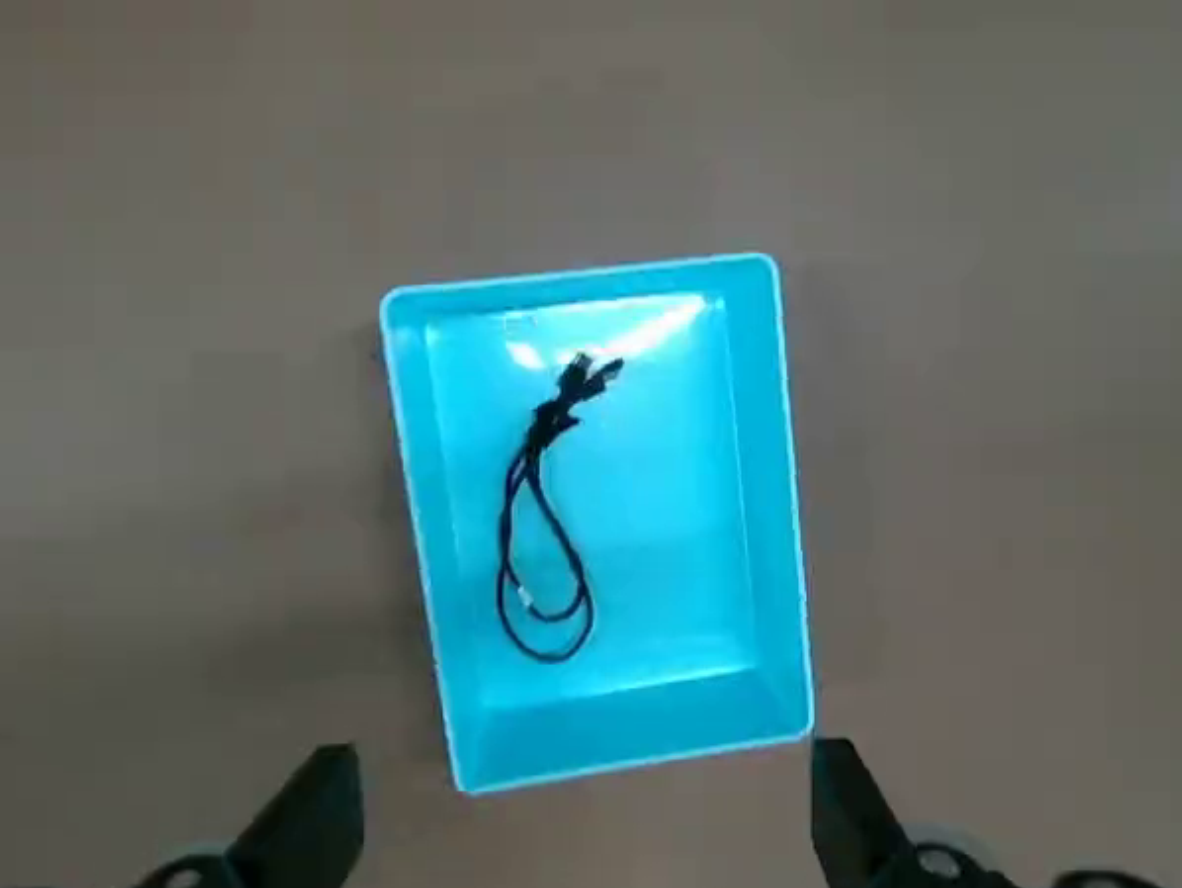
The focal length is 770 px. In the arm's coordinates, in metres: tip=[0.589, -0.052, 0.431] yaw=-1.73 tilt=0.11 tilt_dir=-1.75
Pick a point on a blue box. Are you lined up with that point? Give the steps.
Blue box: at (669, 489)
Where the gripper would land: (561, 485)
Gap right in the picture ≈ 0.081 m
Gap up in the picture ≈ -0.005 m
Picture right, in the arm's axes = (cos(yaw), sin(yaw)) = (cos(-1.73), sin(-1.73)) = (-0.159, -0.987)
Picture up, in the arm's axes = (-sin(yaw), cos(yaw)) = (0.987, -0.159)
Move = gap right · picture right + gap up · picture up = 0.081 · (-0.159, -0.987) + (-0.005) · (0.987, -0.159) = (-0.018, -0.079) m
Target = tip + move = (0.589, -0.052) + (-0.018, -0.079) = (0.571, -0.131) m
Distance to move = √((-0.018)² + (-0.079)²) = 0.081 m
Lined up (within 0.02 m)? 0.081 ≥ 0.02, so no
